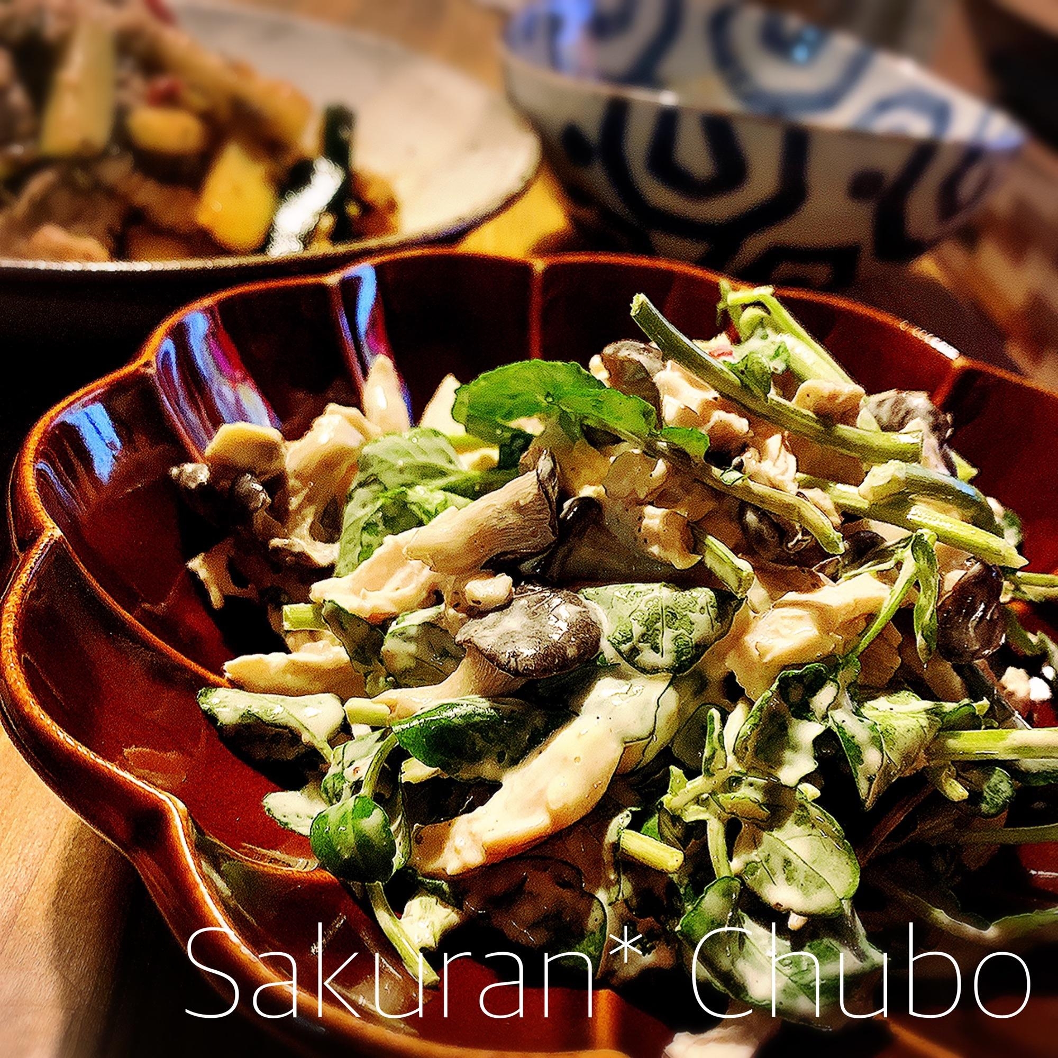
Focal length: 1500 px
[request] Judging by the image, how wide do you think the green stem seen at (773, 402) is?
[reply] ~0.4 cm
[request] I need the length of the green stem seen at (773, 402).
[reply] ~5.0 cm
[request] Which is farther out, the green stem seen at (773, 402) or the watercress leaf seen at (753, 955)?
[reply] the green stem
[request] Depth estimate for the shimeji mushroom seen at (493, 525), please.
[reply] ~22.7 cm
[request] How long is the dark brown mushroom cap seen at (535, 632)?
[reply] ~2.1 cm
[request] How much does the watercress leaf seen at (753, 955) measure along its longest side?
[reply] ~2.7 cm
